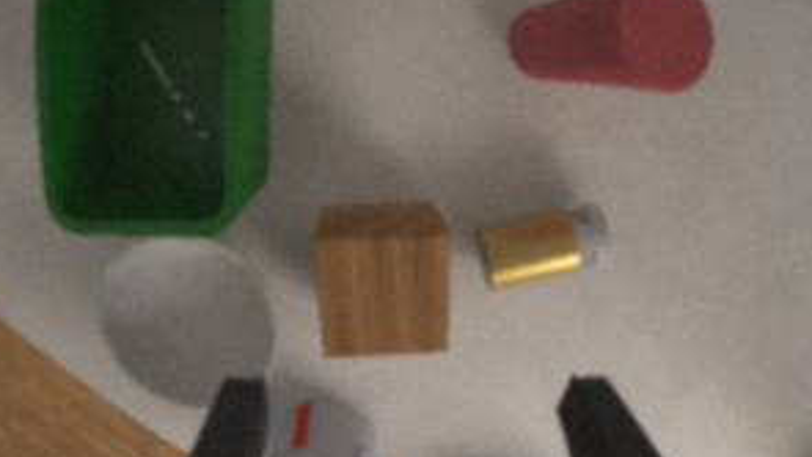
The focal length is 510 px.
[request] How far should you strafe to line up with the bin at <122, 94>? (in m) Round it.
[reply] Left by 0.11 m.
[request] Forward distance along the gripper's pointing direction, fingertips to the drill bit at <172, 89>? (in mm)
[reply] 115 mm.
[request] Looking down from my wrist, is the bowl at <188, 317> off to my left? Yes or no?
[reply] Yes.
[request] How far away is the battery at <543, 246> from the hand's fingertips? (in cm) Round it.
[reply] 10 cm.
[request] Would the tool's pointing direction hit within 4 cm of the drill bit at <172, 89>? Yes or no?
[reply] No.
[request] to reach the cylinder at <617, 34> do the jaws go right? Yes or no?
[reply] Yes.
